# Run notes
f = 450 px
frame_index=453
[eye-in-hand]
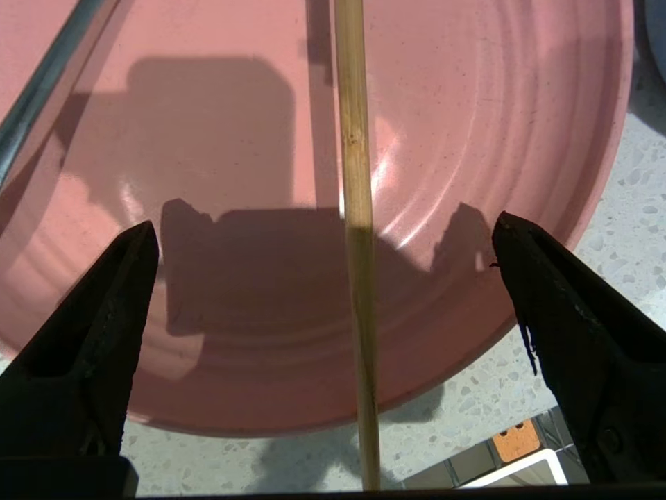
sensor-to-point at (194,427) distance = 0.125 meters
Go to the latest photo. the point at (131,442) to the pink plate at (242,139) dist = 0.114 meters
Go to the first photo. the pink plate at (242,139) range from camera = 0.144 meters
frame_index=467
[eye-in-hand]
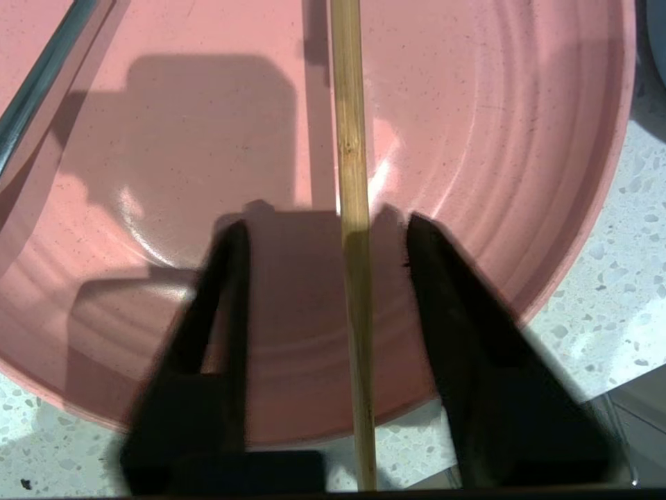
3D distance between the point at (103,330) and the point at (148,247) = 0.029 meters
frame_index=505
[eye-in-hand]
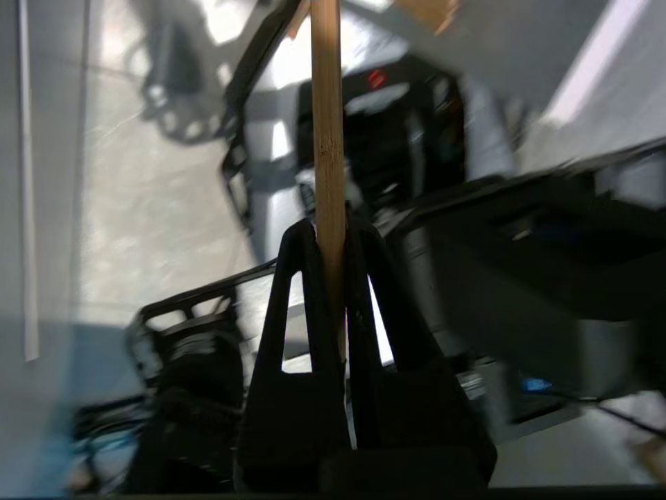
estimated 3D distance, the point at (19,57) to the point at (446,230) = 0.488 meters
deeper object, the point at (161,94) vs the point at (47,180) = the point at (161,94)
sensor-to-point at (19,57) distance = 0.461 meters
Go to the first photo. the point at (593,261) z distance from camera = 0.169 meters
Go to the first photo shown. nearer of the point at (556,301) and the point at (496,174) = the point at (556,301)
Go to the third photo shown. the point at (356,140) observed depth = 0.823 meters
